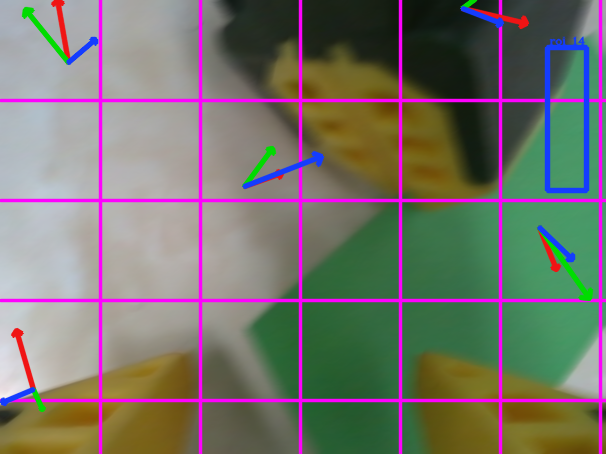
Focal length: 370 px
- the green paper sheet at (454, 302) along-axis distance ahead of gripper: 3.0cm
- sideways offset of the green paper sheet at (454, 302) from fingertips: 4.9cm to the right
